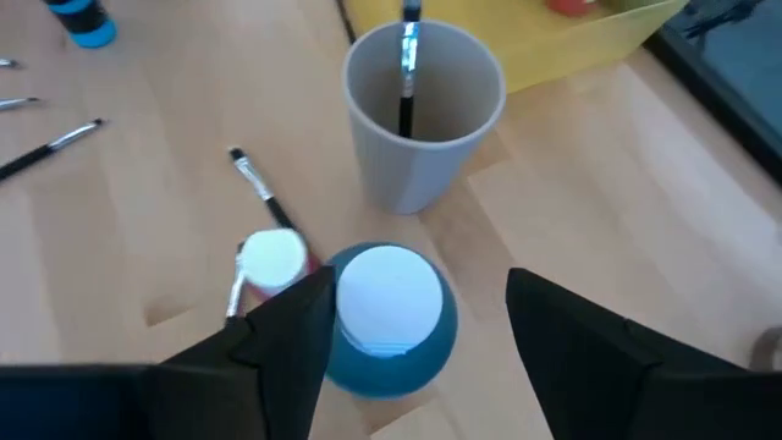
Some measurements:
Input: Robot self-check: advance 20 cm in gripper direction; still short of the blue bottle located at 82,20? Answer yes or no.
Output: yes
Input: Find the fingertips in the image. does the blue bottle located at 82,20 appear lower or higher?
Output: In the image, the blue bottle located at 82,20 appears higher than the fingertips.
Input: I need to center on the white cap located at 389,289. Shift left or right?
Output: Left, judging by the image.
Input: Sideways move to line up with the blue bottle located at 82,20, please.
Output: My estimate is 24.5 cm left.
